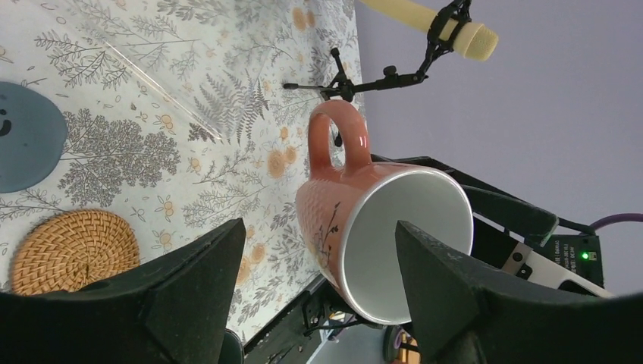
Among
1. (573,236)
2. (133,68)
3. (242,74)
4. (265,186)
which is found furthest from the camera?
(265,186)

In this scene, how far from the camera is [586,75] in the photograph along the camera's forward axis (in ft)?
2.01

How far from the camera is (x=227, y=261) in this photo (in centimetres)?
12.5

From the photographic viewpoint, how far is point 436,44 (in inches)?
19.32

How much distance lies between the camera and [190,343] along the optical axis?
90mm

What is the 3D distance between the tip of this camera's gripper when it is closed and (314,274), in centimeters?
49.8

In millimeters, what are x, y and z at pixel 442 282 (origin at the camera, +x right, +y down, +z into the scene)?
(34, 28, 93)

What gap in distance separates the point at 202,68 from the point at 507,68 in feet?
1.98

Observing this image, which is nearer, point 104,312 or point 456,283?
point 104,312

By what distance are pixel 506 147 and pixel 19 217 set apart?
0.80 meters

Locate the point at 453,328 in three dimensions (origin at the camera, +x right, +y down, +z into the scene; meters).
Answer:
(0.034, 0.038, 0.085)

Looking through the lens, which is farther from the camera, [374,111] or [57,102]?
[374,111]

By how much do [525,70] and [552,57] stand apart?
1.88 inches

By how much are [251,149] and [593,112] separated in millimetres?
651

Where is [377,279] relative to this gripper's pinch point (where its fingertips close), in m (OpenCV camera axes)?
(0.033, 0.035, 0.036)

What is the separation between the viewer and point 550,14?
0.61 metres

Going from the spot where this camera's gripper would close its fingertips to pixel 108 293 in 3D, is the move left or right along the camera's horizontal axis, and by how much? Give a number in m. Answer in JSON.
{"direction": "left", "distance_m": 0.040}

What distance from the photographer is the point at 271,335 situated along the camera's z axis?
51.2cm

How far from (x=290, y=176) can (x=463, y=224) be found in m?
0.40

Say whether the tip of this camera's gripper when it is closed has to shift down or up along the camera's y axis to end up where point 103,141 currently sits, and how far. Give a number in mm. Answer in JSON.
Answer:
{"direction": "up", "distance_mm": 60}

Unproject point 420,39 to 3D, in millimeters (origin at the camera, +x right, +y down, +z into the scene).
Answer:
(220, -329, 732)

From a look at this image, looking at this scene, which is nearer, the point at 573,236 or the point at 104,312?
the point at 104,312

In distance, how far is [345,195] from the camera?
0.515ft

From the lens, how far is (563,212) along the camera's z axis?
0.70 metres

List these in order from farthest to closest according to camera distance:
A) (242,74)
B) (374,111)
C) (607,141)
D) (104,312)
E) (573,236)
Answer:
(374,111) > (607,141) > (242,74) > (573,236) > (104,312)

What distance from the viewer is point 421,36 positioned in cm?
72.9

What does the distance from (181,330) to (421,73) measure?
1.740ft
